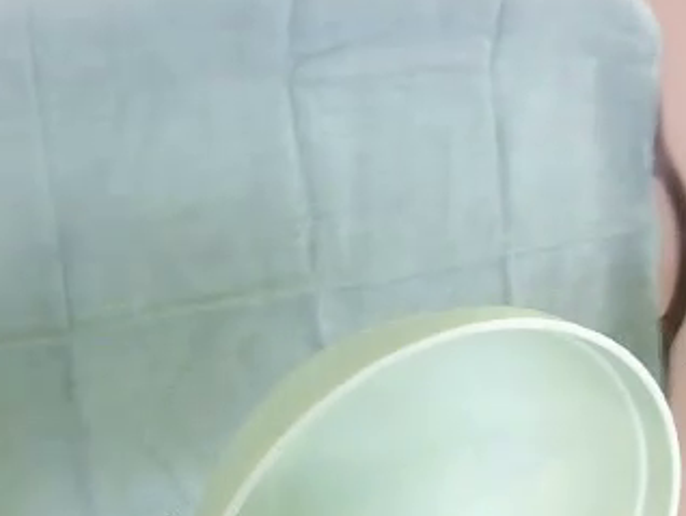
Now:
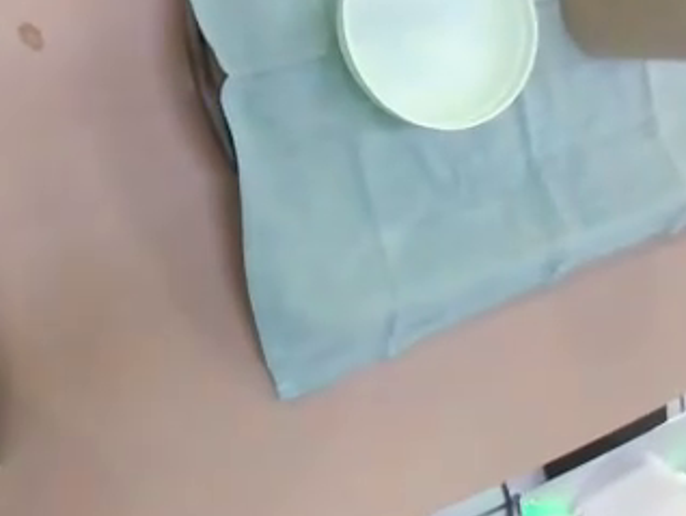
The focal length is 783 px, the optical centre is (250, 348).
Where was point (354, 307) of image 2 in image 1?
out of view
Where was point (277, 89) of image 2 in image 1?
out of view
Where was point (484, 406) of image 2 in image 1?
out of view
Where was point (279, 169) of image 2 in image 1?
out of view
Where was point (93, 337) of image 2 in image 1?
out of view
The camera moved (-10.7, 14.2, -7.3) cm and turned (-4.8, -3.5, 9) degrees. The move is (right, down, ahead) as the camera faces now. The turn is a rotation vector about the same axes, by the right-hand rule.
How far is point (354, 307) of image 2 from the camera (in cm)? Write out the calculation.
Same point in image 1: out of view, so can't triangulate
Depth by eye ≈ 44.5 cm
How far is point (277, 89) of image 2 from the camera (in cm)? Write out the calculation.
Same point in image 1: out of view, so can't triangulate
Depth by eye ≈ 40.7 cm
